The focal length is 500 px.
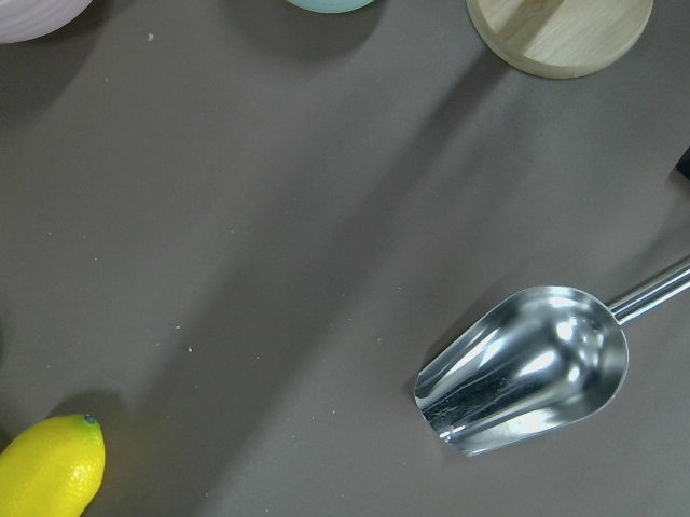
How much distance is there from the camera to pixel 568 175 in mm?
387

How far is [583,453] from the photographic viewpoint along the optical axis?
0.37 meters

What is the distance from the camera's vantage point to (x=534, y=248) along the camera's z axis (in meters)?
0.38

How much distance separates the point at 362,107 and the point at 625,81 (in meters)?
0.21

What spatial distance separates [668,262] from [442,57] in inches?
9.32

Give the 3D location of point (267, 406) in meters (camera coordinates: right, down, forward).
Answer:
(-0.059, 0.112, 0.372)

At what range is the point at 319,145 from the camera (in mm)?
387

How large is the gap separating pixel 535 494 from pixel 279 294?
0.24 metres

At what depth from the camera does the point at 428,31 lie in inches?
15.57

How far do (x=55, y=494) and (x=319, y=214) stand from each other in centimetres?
25.7

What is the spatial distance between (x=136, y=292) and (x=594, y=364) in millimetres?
337

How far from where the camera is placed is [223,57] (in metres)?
0.39

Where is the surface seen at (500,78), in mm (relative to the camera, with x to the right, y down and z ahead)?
(122, -141, 393)

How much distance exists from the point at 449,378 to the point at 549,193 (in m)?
0.16

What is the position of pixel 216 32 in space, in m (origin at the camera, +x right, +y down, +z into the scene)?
(-0.103, -0.177, 0.394)

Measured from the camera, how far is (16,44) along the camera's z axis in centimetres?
39.2

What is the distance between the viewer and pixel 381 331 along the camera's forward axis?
37.7cm

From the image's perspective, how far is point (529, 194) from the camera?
38.6 centimetres
